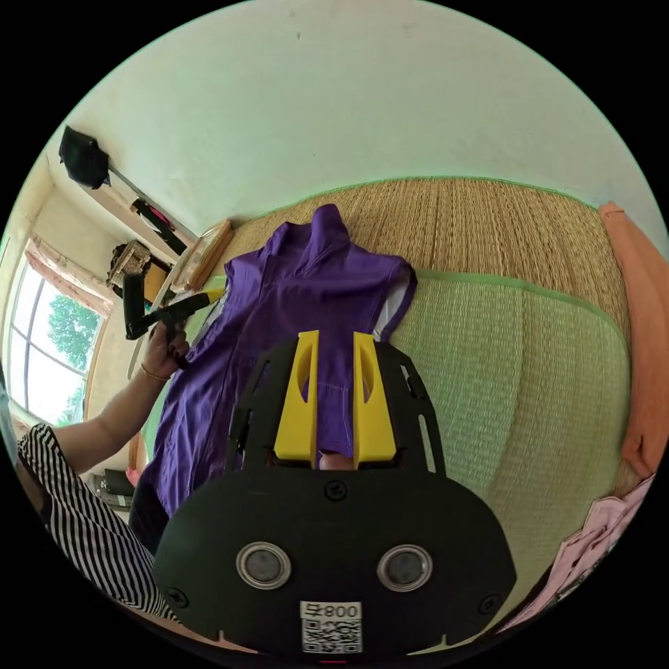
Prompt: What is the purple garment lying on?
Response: The purple garment is lying on woven mats.

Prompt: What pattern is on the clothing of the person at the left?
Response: It has black and white stripes.

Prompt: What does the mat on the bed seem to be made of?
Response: It seems to be made of woven straw or a similar plant fiber.

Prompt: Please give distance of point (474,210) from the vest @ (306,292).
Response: 32.1 cm

